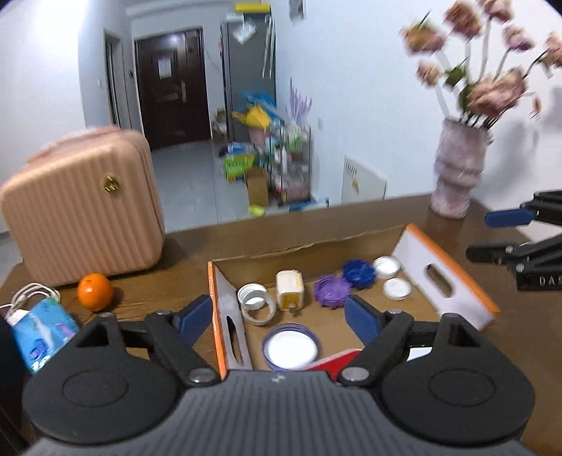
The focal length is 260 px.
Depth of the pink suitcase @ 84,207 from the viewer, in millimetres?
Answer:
323
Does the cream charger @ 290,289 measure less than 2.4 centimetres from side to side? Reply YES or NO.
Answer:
NO
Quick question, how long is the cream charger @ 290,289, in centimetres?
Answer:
5.8
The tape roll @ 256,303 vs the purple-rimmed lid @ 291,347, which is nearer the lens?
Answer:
purple-rimmed lid
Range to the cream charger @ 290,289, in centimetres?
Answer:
33.8
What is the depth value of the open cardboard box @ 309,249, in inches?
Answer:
15.0
